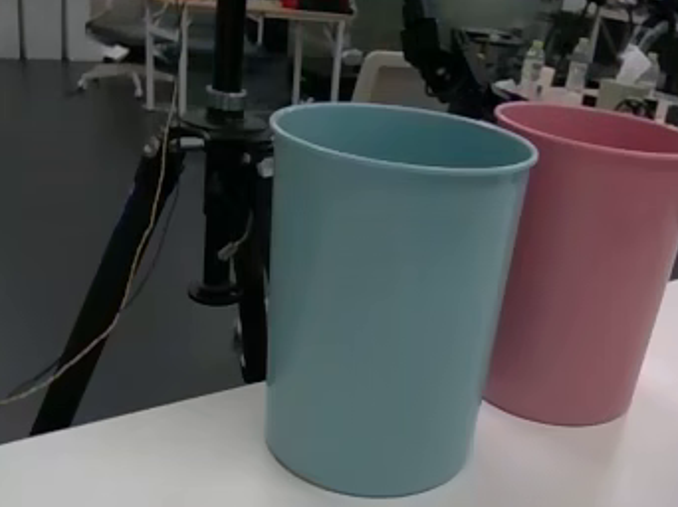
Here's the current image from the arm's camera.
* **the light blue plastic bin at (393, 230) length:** 26.6 cm
